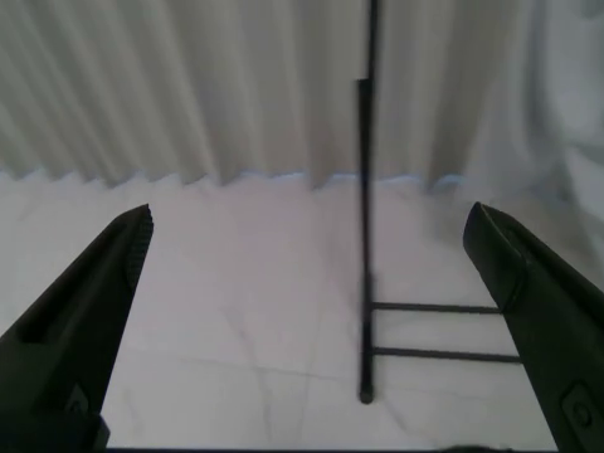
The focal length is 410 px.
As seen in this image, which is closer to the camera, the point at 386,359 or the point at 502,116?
the point at 502,116

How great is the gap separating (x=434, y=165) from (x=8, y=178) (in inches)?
76.08

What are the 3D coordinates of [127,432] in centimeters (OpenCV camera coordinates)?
(-44.7, 52.9, 101.1)

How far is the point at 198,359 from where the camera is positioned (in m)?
1.147

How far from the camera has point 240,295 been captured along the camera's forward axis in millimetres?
1298

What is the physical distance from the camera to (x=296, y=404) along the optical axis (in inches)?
40.80

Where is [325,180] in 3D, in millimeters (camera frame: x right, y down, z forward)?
(90, -178, 1618)

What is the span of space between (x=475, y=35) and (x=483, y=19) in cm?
4.6

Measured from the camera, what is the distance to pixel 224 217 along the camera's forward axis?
61.31 inches

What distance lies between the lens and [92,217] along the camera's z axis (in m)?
1.624

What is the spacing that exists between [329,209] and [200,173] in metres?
0.575

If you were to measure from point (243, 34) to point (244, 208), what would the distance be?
24.41 inches

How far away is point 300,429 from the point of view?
992mm

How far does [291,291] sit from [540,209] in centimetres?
86.9

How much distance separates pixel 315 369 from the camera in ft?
3.616

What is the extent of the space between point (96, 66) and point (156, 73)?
213 mm

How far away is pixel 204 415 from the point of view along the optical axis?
3.382ft

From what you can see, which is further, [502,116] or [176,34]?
[176,34]

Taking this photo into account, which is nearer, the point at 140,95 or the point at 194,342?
the point at 194,342

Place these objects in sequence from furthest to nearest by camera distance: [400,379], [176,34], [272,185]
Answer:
[272,185], [176,34], [400,379]

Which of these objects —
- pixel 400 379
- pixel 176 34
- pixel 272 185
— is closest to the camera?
pixel 400 379

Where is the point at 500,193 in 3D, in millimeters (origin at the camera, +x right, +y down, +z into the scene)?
(431, -72, 917)

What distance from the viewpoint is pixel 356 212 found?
4.955 ft
